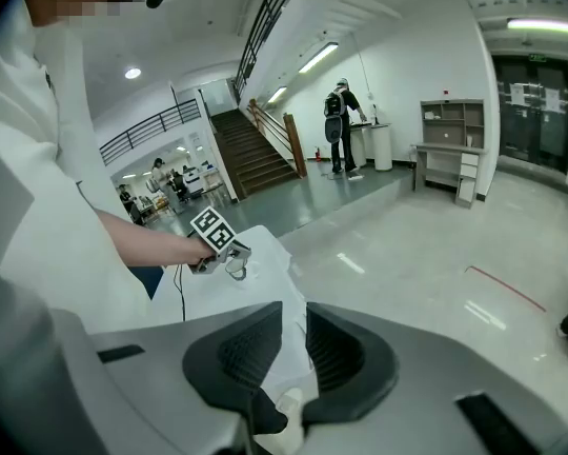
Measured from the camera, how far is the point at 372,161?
9.434ft

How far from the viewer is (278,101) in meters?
5.176

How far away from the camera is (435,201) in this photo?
5.222ft

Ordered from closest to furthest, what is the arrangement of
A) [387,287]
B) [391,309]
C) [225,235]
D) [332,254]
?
[225,235] < [391,309] < [387,287] < [332,254]

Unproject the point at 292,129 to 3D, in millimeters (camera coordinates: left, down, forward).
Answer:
(-154, -1996, 2916)

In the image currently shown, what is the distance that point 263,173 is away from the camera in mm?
3466

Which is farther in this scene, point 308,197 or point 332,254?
point 308,197

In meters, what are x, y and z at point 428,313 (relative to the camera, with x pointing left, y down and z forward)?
(-0.907, 0.555, 0.703)

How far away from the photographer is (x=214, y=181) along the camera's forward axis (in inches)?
124.30

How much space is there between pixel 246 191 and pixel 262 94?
3602 mm

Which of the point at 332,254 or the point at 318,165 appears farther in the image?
the point at 318,165

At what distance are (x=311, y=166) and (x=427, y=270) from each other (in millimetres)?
3719

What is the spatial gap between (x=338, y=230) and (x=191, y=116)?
7542 mm

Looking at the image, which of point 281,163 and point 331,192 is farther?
point 281,163

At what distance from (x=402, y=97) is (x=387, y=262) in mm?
2608

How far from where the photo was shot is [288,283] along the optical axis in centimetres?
49.3

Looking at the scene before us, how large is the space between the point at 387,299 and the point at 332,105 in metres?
2.836

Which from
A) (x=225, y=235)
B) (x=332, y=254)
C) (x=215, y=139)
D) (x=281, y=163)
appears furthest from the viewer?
(x=281, y=163)

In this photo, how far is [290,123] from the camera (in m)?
2.862

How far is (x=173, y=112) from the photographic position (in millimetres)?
5100

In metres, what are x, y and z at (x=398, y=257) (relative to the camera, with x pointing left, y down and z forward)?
(-0.989, 0.265, 1.171)

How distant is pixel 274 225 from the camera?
176.6cm

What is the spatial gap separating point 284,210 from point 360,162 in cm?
199.1
